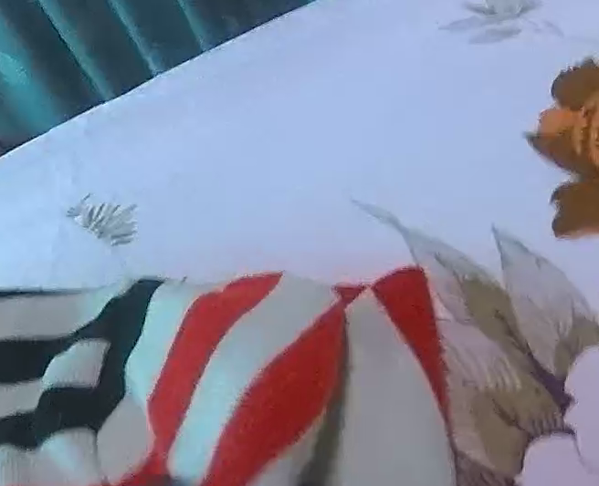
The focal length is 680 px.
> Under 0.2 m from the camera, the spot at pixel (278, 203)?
no
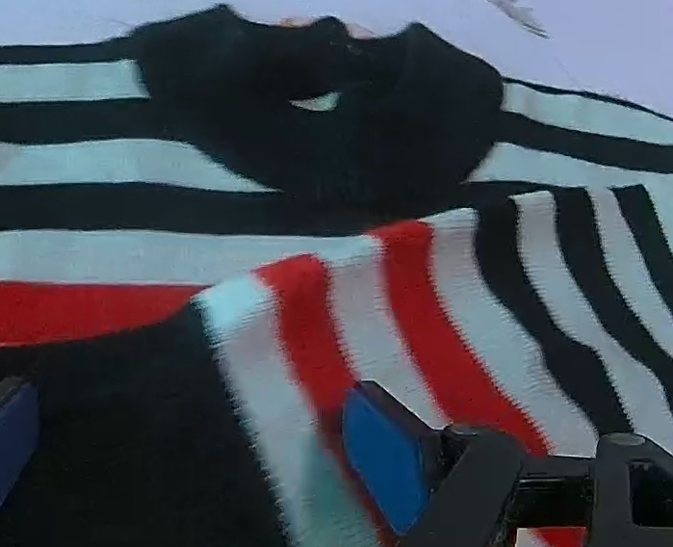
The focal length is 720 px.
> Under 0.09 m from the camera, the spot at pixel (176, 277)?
no
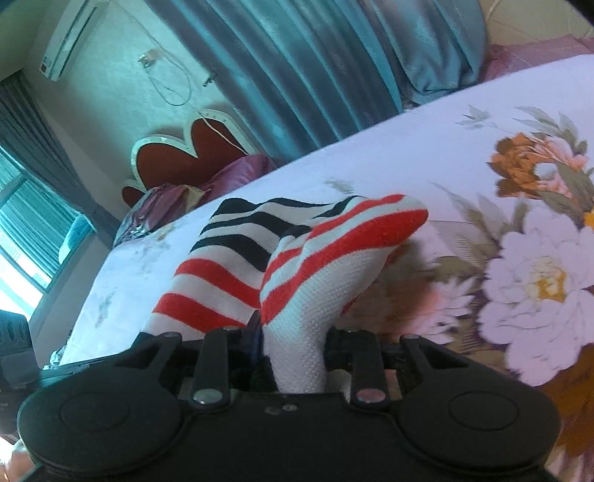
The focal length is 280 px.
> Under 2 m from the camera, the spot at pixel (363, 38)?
yes
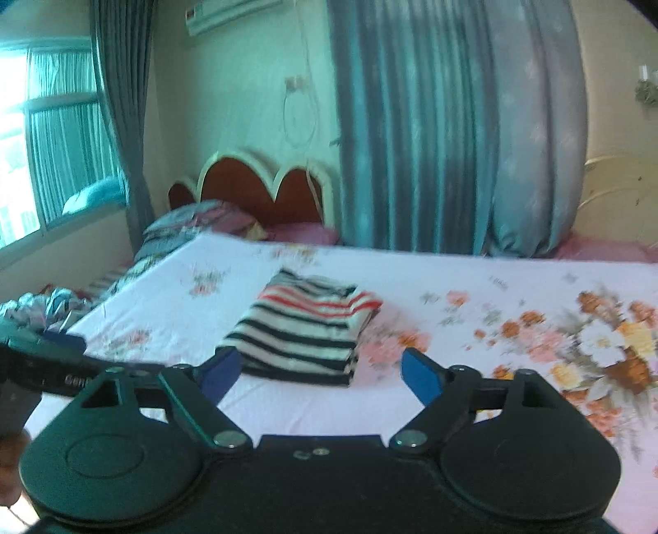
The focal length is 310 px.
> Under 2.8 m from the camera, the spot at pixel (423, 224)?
yes
